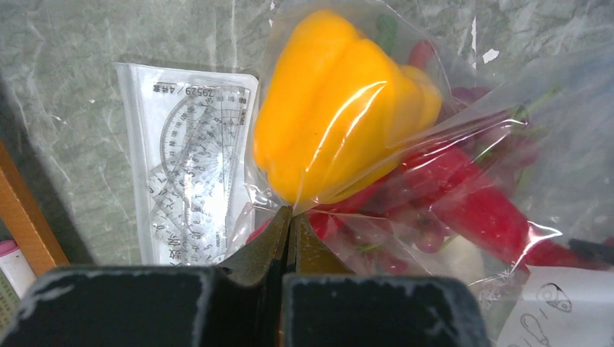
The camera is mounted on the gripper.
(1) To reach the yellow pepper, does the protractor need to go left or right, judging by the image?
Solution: right
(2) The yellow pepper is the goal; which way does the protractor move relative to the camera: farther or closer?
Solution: closer
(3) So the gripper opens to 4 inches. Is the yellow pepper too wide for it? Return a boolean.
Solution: false
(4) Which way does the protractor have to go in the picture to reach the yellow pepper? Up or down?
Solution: up
